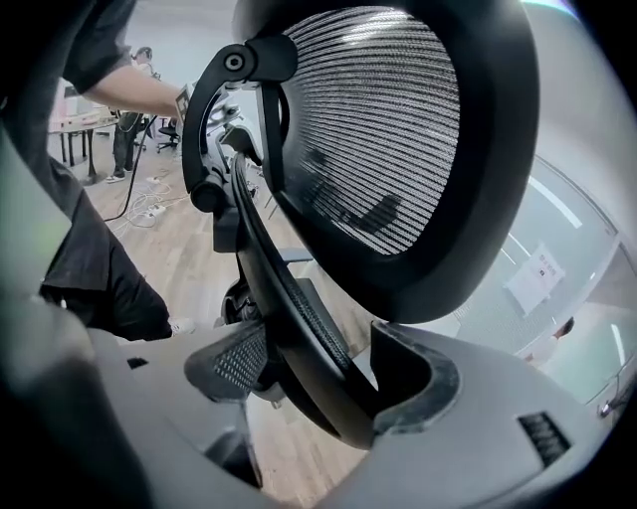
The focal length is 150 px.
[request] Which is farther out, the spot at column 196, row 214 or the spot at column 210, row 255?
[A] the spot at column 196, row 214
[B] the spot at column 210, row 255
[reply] A
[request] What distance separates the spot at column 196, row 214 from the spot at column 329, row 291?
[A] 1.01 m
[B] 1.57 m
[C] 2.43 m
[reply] B
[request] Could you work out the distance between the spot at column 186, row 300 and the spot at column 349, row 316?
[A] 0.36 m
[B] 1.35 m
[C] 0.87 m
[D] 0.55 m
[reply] B
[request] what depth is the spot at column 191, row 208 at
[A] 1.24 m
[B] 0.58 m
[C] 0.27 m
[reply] A
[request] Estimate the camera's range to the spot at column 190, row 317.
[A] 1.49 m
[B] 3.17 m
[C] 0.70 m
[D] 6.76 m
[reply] C
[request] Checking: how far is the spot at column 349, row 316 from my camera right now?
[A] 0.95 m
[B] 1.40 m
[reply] B
